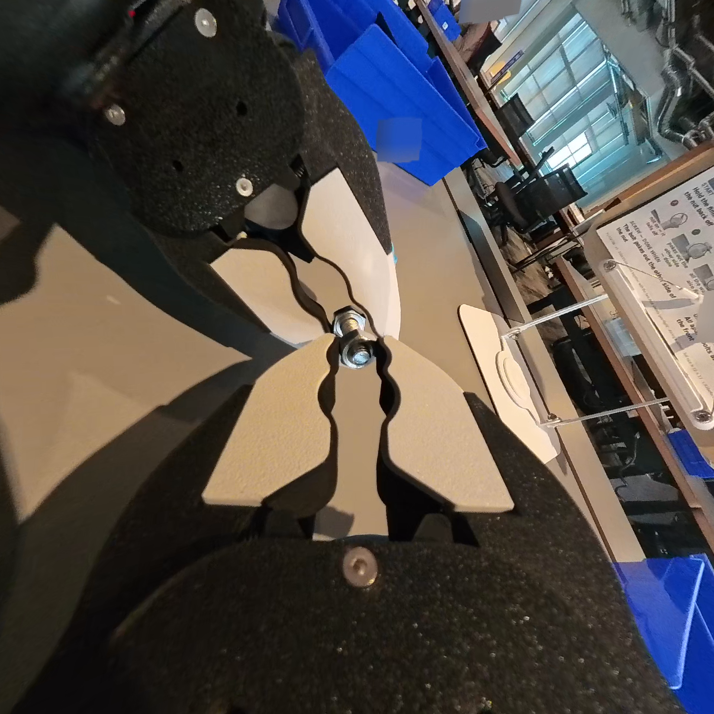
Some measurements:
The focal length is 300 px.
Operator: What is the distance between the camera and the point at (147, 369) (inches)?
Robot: about 5.6 in
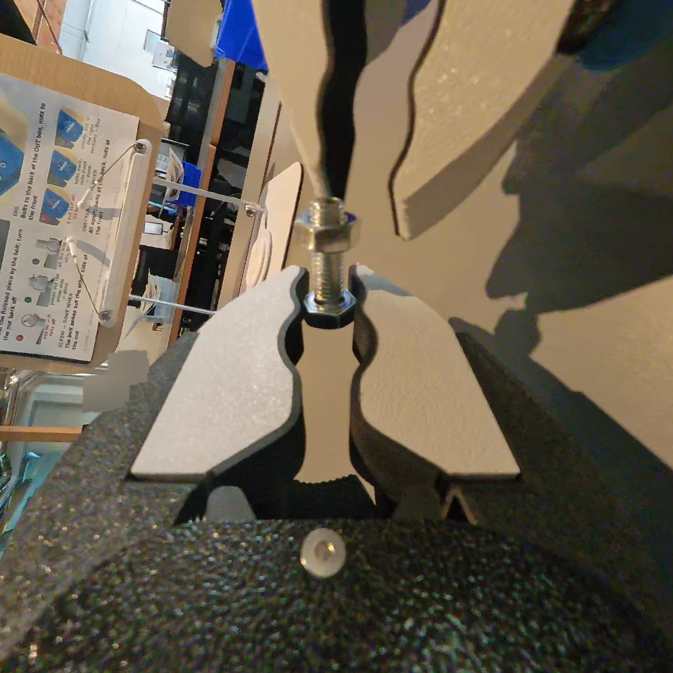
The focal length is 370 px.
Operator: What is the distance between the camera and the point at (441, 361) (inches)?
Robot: about 3.4 in
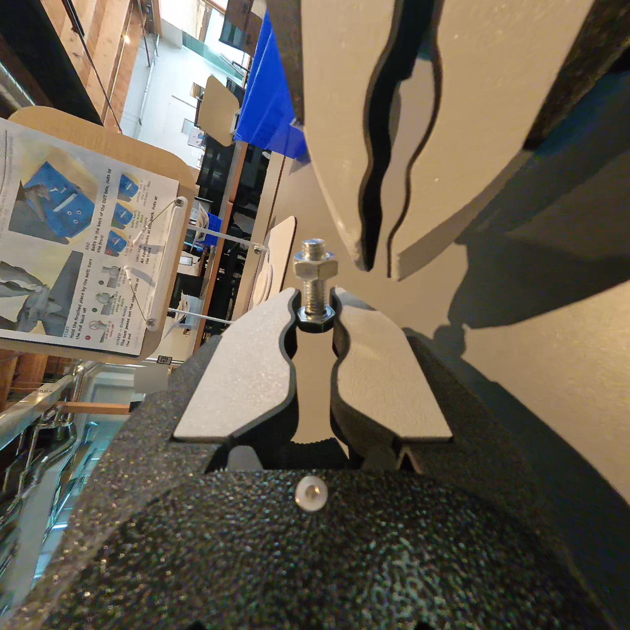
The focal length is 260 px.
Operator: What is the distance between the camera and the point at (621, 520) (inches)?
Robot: about 2.9 in
